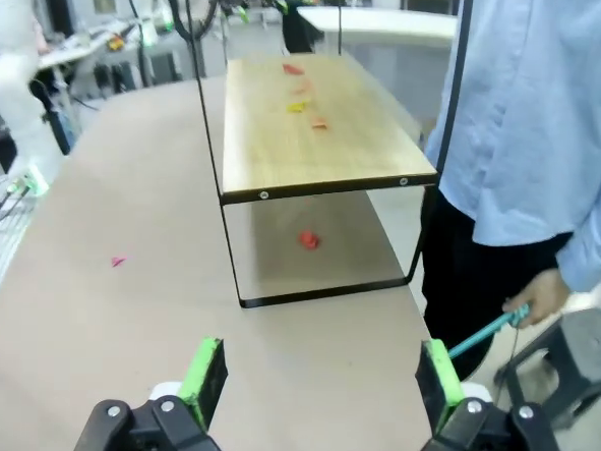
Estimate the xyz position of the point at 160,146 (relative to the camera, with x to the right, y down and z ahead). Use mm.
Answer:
(-303, -174, 756)

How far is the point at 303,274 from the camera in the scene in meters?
0.440

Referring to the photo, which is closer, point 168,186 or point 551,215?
point 551,215

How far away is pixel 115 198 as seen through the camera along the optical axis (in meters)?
0.631

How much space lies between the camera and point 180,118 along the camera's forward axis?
2.766 ft

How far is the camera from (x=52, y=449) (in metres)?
0.288

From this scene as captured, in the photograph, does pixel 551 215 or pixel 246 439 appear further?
pixel 551 215

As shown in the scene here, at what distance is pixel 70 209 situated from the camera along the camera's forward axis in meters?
0.633

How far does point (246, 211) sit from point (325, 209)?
11.7 centimetres

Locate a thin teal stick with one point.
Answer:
(486,329)

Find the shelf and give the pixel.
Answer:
[308, 135]

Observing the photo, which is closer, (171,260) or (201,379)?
(201,379)

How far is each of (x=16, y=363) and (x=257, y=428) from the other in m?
0.358

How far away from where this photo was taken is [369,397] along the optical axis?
0.315m

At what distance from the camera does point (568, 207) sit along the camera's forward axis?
390 mm

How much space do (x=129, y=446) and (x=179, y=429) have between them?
1.8 cm

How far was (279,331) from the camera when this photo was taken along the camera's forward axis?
1.262 ft

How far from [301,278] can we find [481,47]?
0.375 m

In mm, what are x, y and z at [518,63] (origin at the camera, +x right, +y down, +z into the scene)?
(259, -193, 359)
